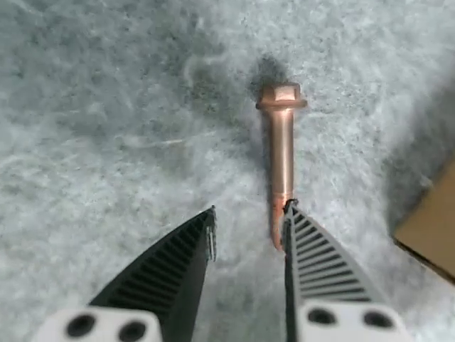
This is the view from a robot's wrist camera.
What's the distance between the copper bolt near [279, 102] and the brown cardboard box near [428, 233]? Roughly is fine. 9 centimetres.
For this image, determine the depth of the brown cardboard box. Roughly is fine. 15 centimetres.
